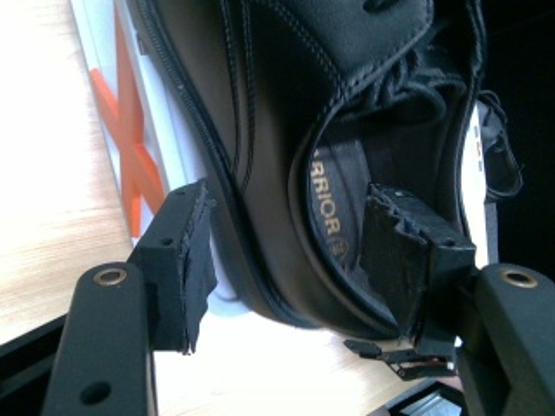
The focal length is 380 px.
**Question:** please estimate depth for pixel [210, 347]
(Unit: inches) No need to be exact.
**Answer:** approximately 15 in

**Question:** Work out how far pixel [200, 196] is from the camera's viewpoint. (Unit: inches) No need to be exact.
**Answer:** approximately 4 in

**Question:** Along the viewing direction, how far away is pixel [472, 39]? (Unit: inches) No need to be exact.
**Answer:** approximately 6 in

